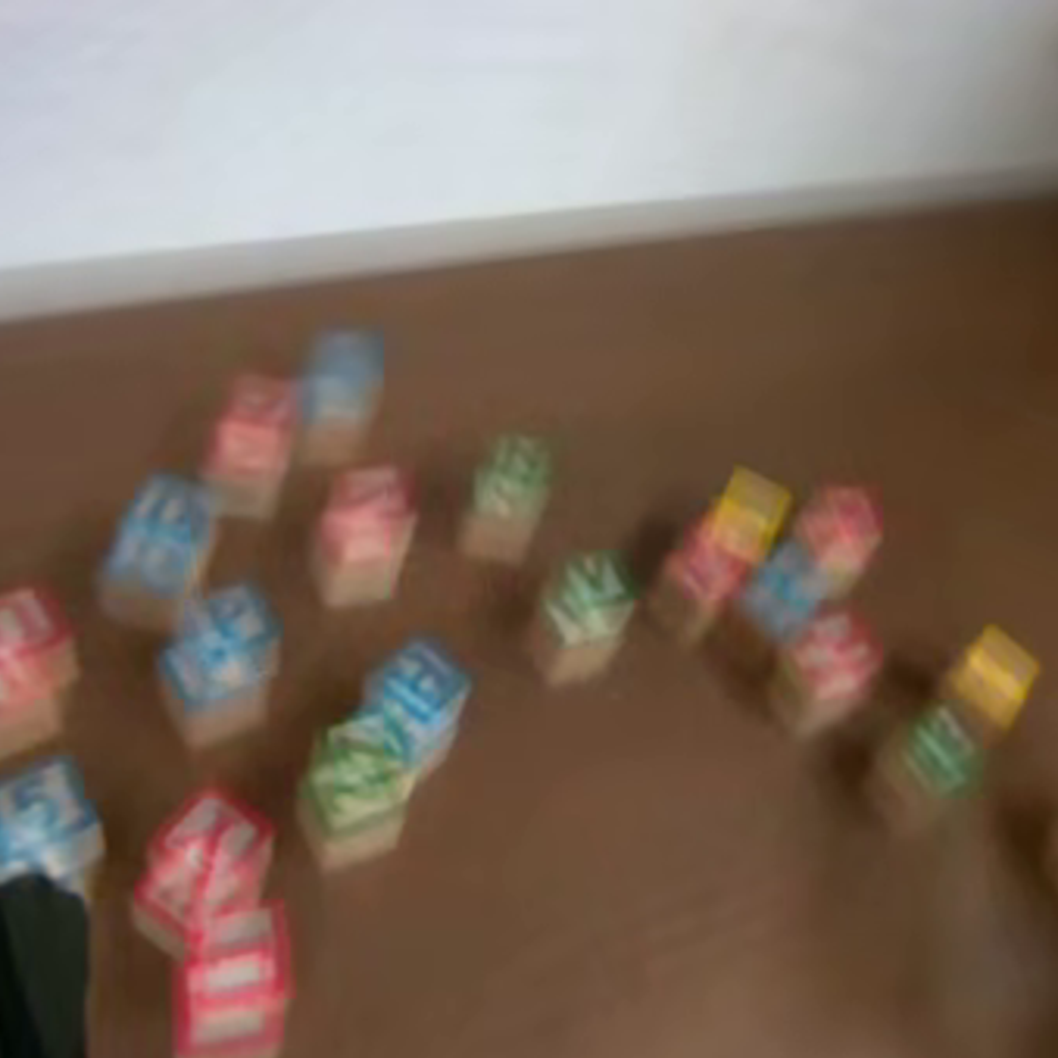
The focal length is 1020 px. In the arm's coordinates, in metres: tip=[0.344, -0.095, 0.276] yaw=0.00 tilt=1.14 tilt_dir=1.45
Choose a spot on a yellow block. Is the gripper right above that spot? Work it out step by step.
Yellow block: at (990, 685)
Where the gripper would land: below the image
Offset right in the image ≈ 0.266 m
Offset up in the image ≈ 0.219 m
Image right, in the arm's axes = (cos(yaw), sin(yaw)) = (cos(0.00), sin(0.00)) = (1.000, 0.000)
Image up, in the arm's axes = (-sin(yaw), cos(yaw)) = (0.000, 1.000)
Move = offset right · image right + offset up · image up = 0.266 · (1.000, 0.000) + 0.219 · (0.000, 1.000) = (0.266, 0.219) m
New position = tip + move = (0.344, -0.095) + (0.266, 0.219) = (0.610, 0.124) m
Distance to move = √(0.266² + 0.219²) = 0.345 m
Lined up (within 0.02 m)? 0.345 ≥ 0.02, so no
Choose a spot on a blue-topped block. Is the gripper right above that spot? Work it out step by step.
Blue-topped block: at (344, 360)
Where the gripper would land: below the image
Offset right in the image ≈ -0.055 m
Offset up in the image ≈ 0.349 m
Image right, in the arm's axes = (cos(yaw), sin(yaw)) = (cos(0.00), sin(0.00)) = (1.000, 0.000)
Image up, in the arm's axes = (-sin(yaw), cos(yaw)) = (0.000, 1.000)
Move = offset right · image right + offset up · image up = -0.055 · (1.000, 0.000) + 0.349 · (0.000, 1.000) = (-0.055, 0.349) m
New position = tip + move = (0.344, -0.095) + (-0.055, 0.349) = (0.289, 0.254) m
Distance to move = √((-0.055)² + 0.349²) = 0.353 m
Lined up (within 0.02 m)? 0.353 ≥ 0.02, so no
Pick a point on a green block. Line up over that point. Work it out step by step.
Green block: at (357, 778)
Where the gripper would land: below the image
Offset right in the image ≈ -0.018 m
Offset up in the image ≈ 0.134 m
Image right, in the arm's axes = (cos(yaw), sin(yaw)) = (cos(0.00), sin(0.00)) = (1.000, 0.000)
Image up, in the arm's axes = (-sin(yaw), cos(yaw)) = (0.000, 1.000)
Move = offset right · image right + offset up · image up = -0.018 · (1.000, 0.000) + 0.134 · (0.000, 1.000) = (-0.018, 0.134) m
New position = tip + move = (0.344, -0.095) + (-0.018, 0.134) = (0.326, 0.039) m
Distance to move = √((-0.018)² + 0.134²) = 0.135 m
Lined up already (within 0.02 m)? 0.135 ≥ 0.02, so no
